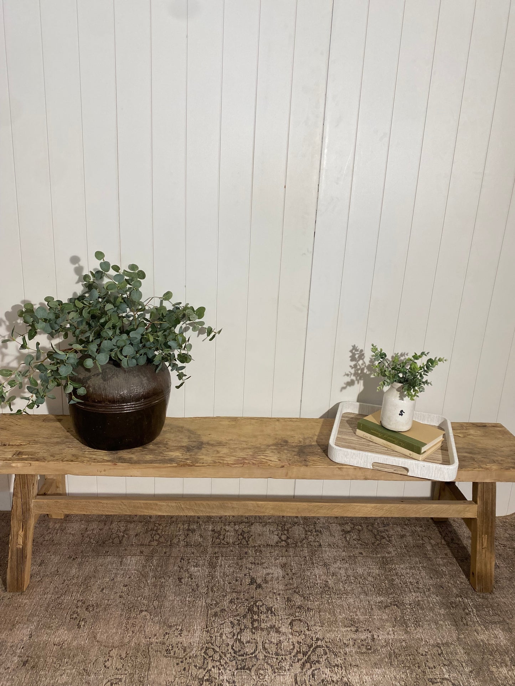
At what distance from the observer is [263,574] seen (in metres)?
1.84

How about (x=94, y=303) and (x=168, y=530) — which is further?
(x=168, y=530)

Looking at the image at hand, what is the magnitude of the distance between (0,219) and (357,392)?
1.57m

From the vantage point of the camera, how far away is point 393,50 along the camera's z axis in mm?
1729

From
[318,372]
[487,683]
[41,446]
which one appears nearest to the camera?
[487,683]

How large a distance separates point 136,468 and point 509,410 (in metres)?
1.59

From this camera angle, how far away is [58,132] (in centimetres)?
176

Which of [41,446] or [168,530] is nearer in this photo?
[41,446]

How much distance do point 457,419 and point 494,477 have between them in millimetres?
436

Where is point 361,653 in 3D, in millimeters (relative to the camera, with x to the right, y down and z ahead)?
(328, 977, 1533)

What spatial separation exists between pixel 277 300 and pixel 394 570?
1148 millimetres

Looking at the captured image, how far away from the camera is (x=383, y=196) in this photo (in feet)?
6.09

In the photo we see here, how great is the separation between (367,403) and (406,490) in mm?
483

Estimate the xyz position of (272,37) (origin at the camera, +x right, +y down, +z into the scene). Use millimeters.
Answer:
(51, -1068, 1699)

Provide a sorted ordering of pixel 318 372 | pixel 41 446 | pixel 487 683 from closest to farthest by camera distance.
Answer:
pixel 487 683 < pixel 41 446 < pixel 318 372

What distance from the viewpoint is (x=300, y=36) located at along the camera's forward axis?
5.58 feet

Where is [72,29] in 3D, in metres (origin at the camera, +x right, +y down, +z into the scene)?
(-0.64, -1.08, 1.68)

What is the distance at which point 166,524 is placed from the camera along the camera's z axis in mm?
2119

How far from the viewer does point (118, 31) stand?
1682 mm

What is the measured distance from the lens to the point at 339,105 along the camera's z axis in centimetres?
176

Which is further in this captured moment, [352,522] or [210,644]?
[352,522]

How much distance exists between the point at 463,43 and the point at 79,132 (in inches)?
55.5

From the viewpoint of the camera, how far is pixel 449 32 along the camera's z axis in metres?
1.72
